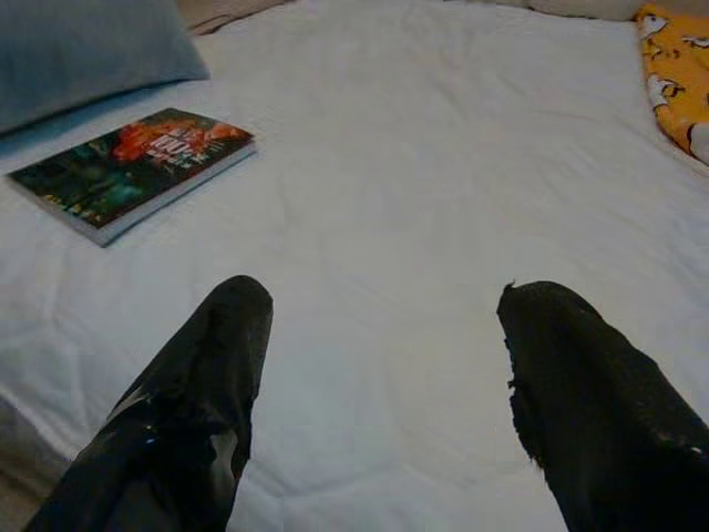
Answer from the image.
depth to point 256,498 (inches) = 11.1
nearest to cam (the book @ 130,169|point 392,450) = point 392,450
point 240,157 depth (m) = 0.477
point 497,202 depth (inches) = 17.8
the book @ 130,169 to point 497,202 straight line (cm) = 36.8
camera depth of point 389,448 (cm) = 27.8
